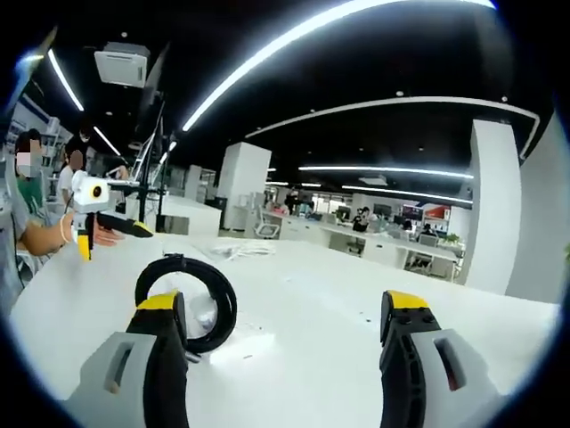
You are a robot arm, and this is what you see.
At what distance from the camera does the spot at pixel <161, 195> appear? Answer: 1.502 metres
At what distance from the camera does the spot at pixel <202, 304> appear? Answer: 0.158 metres
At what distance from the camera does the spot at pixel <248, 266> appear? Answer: 0.525 metres
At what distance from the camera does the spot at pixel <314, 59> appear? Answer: 1.787 metres
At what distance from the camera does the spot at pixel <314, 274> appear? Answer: 0.554 metres
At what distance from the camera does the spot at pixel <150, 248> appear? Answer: 0.456 metres
